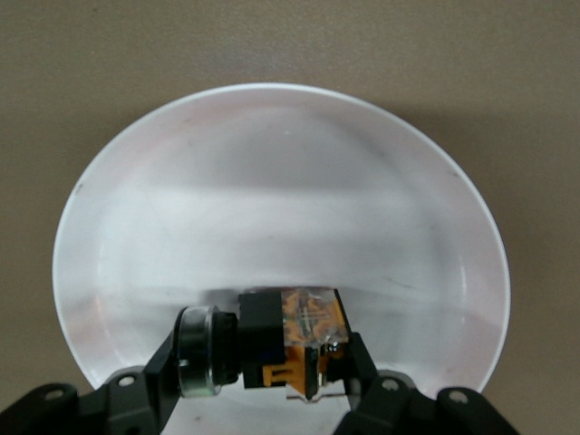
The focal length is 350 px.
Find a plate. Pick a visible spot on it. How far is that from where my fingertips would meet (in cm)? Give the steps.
Where the fingertips would meet: at (269, 346), depth ≈ 16.4 cm
Plate: at (240, 188), depth ≈ 14.5 cm
Forward = object depth - fingertip depth = 14.5 - 16.4 = -1.9 cm
Right of the fingertips ≈ -1.0 cm
Down from the fingertips ≈ -7.2 cm
Distance = √(forward² + right² + down²) = √((-1.9)² + (-1.0)² + (-7.2)²) = 7.5 cm
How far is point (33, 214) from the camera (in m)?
0.156
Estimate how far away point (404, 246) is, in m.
0.149
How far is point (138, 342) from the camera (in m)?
0.168
